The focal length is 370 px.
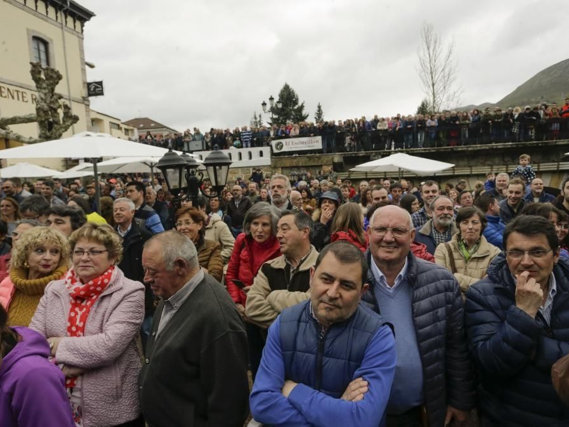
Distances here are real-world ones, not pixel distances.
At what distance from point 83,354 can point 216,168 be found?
9.30 ft

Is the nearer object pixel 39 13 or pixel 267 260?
pixel 267 260

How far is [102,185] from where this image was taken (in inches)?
458

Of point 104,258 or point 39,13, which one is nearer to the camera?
point 104,258

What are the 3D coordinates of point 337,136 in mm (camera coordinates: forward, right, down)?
(19229, 2770, -4007)

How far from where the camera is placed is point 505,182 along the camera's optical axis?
23.4ft

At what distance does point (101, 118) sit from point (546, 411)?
3896 centimetres

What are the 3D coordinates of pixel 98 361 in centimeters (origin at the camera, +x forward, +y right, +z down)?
(216, -108, 86)

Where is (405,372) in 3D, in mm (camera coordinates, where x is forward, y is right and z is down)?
(2108, 692, 912)

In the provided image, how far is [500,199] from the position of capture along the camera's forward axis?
22.6 feet

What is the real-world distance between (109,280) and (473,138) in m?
18.3

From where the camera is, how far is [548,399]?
6.26 feet

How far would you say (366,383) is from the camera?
168 cm

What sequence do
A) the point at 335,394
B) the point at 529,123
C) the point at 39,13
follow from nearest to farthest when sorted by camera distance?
1. the point at 335,394
2. the point at 529,123
3. the point at 39,13

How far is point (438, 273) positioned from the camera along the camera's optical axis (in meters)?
2.26

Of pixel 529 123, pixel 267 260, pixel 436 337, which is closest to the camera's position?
pixel 436 337

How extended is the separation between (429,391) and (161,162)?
3361 mm

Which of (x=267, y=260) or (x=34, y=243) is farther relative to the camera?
(x=267, y=260)

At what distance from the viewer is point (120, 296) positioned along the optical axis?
2340 mm

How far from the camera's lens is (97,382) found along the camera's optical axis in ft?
7.30

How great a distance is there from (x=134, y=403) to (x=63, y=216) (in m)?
2.53

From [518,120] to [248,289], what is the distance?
57.5 feet

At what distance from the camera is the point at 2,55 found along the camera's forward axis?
17.7m
